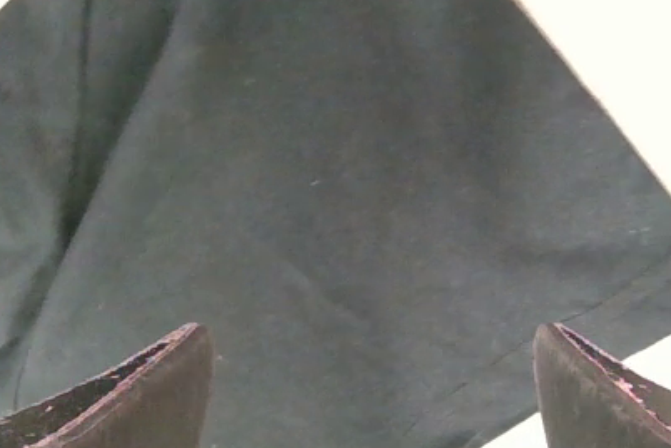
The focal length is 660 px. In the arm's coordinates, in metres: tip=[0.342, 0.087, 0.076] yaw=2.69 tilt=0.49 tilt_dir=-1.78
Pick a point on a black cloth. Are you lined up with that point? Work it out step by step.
Black cloth: pixel (264, 117)
Spot straight below the gripper: (400, 238)
Offset right in the picture ≈ -0.040 m
Offset up in the picture ≈ 0.036 m
Picture right, in the arm's axes = (cos(yaw), sin(yaw)) = (cos(2.69), sin(2.69)) = (-0.900, 0.436)
Picture up, in the arm's axes = (-sin(yaw), cos(yaw)) = (-0.436, -0.900)
Move = offset right × picture right + offset up × picture up = -0.040 × (-0.900, 0.436) + 0.036 × (-0.436, -0.900) = (0.020, -0.050) m
Goal = tip + move = (0.342, 0.087) + (0.020, -0.050) = (0.362, 0.037) m
Length of the move = √(0.020² + (-0.050)²) = 0.054 m
Lined up (within 0.02 m)? 0.054 ≥ 0.02, so no
